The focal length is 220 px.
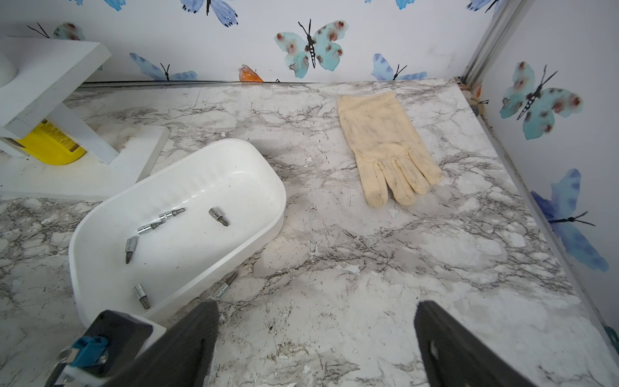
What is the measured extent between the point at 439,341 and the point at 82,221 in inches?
14.79

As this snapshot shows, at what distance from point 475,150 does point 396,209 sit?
199 mm

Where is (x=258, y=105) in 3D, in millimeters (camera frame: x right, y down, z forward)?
(-112, -172, 466)

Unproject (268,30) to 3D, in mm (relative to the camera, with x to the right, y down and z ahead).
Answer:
(-87, -312, 449)

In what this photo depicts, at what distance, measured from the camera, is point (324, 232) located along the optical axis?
0.32 m

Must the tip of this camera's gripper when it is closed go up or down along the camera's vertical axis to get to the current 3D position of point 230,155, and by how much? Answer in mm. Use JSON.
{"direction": "up", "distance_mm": 105}

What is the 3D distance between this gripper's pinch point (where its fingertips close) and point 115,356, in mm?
141

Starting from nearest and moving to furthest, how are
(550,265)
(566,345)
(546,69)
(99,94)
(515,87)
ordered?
1. (566,345)
2. (550,265)
3. (546,69)
4. (515,87)
5. (99,94)

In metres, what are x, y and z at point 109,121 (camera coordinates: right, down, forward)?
(-0.417, -0.135, 0.448)

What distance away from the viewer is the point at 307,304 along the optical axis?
0.28 meters

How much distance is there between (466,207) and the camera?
33.9cm

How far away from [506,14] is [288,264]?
591 millimetres

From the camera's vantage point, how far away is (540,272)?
0.29 m

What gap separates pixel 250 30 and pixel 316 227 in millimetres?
406

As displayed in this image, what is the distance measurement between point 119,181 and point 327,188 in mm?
342

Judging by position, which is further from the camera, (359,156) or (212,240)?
(359,156)

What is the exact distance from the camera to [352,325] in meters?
0.26

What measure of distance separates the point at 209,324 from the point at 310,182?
289 millimetres

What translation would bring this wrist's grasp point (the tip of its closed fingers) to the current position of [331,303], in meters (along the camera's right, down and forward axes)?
(0.026, 0.082, 0.181)

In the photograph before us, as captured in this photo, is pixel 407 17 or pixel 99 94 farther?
pixel 99 94

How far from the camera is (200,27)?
1.464 ft

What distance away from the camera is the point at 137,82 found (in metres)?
0.54

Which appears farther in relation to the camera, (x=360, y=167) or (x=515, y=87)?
(x=515, y=87)

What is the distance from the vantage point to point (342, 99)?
44.3cm

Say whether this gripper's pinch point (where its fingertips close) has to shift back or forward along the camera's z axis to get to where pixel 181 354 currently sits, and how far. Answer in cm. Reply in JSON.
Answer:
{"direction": "back", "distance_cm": 2.1}

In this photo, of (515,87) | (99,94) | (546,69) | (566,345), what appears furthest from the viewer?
(99,94)

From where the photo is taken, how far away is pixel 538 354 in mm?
247
